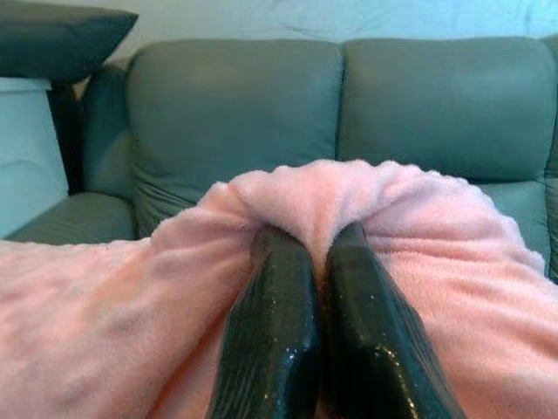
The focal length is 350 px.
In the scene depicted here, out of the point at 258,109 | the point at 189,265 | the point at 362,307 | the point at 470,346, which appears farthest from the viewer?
the point at 258,109

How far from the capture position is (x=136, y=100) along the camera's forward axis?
34.97 inches

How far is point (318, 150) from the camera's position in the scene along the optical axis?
2.960 ft

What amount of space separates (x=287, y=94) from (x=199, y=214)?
795mm

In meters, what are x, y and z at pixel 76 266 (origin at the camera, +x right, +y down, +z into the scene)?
(-0.103, 0.031, 0.176)

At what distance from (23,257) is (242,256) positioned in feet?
0.534

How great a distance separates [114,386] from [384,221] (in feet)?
0.285

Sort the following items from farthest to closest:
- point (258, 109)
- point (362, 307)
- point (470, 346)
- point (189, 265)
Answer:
point (258, 109)
point (189, 265)
point (470, 346)
point (362, 307)

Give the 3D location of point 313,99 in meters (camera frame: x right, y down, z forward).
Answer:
(0.076, -0.258, 0.875)

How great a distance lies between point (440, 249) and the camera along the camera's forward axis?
0.364ft

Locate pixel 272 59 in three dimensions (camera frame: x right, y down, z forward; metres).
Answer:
(-0.025, -0.360, 0.880)

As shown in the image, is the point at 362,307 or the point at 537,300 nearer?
the point at 362,307

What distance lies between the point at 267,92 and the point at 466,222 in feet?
2.611

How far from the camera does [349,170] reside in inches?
4.58

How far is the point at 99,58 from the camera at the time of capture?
2.857ft

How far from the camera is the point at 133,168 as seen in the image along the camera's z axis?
93.0 cm

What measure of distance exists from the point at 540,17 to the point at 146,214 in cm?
114.9

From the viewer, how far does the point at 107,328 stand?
0.101 meters

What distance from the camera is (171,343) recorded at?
0.093 meters

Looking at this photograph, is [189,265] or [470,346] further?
[189,265]

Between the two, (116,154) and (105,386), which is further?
(116,154)

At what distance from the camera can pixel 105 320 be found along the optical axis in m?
0.104

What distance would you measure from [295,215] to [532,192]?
3.384 ft
